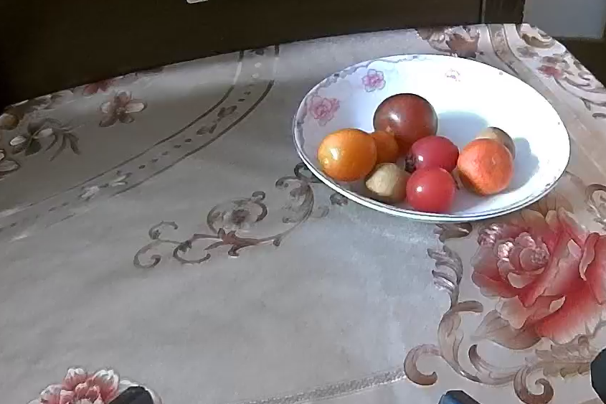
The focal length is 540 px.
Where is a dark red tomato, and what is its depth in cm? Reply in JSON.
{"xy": [428, 187], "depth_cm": 29.7}
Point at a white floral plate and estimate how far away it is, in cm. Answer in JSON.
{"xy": [472, 97], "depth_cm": 37.7}
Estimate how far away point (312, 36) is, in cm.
45.1
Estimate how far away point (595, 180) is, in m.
0.330
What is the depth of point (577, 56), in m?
0.907
